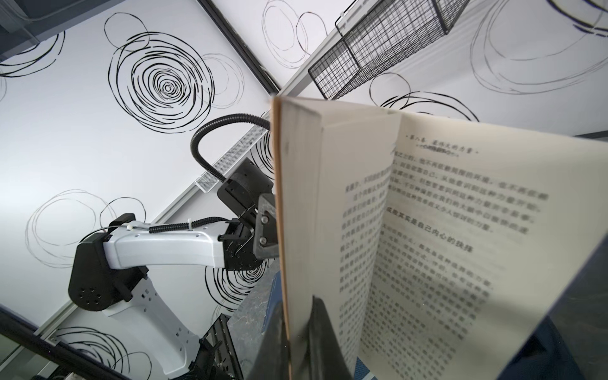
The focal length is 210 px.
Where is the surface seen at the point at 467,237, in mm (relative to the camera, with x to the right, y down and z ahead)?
(92, 25, 114)

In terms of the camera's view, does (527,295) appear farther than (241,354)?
No

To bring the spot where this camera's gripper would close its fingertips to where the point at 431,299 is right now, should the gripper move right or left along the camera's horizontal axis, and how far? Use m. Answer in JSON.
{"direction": "right", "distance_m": 0.086}

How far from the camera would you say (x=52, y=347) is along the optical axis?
566mm

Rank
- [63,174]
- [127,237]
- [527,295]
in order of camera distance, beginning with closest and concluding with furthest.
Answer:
[527,295]
[127,237]
[63,174]

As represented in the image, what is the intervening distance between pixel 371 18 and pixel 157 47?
696 millimetres

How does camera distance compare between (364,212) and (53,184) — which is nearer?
(364,212)

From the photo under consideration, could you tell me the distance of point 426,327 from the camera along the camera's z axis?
14.1 centimetres

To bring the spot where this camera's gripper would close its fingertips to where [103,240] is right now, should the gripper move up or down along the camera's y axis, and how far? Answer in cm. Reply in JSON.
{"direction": "down", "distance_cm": 2.3}

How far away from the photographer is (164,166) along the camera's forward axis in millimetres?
728

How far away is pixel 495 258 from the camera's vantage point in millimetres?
110

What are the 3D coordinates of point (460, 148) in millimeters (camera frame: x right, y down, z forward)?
(80, -19, 104)

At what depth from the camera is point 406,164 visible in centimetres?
12.3

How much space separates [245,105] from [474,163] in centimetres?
86.4

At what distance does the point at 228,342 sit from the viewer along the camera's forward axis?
650mm

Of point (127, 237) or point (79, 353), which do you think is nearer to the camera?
point (127, 237)

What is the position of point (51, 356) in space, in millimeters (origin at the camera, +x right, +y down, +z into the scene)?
(-657, 420, 564)

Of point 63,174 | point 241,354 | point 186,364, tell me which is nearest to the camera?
point 186,364

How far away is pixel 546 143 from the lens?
0.286 ft

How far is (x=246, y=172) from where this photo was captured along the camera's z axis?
0.306 m

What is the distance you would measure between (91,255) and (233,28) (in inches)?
33.56

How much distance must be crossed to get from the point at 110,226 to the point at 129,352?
590 millimetres

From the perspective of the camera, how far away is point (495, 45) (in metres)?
0.404

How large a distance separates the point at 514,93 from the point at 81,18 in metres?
1.129

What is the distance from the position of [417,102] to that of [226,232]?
577 millimetres

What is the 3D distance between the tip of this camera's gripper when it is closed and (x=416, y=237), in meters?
0.084

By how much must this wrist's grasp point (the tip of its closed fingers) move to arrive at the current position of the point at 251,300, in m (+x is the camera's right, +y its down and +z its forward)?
(-0.155, 0.310, 0.633)
